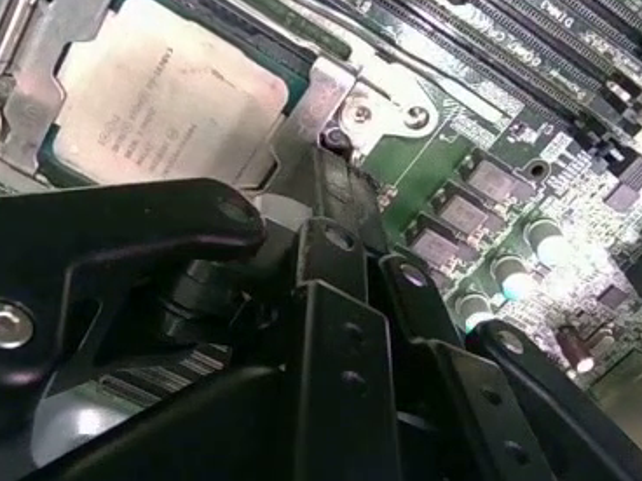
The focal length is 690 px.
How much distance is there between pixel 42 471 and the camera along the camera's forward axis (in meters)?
0.065

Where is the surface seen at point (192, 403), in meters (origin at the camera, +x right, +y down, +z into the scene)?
(-0.015, 0.019, 0.081)

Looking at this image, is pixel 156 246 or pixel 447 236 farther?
pixel 447 236

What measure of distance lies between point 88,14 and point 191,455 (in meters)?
0.098

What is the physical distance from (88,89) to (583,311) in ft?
0.446

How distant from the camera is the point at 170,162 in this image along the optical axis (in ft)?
0.500

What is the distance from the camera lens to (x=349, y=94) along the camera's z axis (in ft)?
0.488

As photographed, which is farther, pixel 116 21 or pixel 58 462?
pixel 116 21

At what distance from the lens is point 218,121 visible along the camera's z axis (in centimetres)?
14.8

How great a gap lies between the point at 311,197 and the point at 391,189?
31mm

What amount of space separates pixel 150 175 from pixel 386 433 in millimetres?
94

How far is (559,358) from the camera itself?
0.635 ft

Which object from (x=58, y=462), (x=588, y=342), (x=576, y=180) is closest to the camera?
(x=58, y=462)

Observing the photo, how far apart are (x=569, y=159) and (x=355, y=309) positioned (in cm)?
8.6

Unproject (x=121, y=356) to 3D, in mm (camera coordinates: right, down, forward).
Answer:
(-31, 18, 105)

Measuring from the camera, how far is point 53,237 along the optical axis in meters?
0.087

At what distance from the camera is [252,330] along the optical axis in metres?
0.114

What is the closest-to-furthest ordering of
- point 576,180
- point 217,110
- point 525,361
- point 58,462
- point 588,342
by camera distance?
point 58,462, point 525,361, point 217,110, point 576,180, point 588,342

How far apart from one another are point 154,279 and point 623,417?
137 mm

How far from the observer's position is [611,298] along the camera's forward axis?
18.4 cm

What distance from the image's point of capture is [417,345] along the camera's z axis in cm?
10.9

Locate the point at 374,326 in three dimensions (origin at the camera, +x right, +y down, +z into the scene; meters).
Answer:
(0.008, 0.012, 0.101)

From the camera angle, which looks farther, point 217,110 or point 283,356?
point 217,110
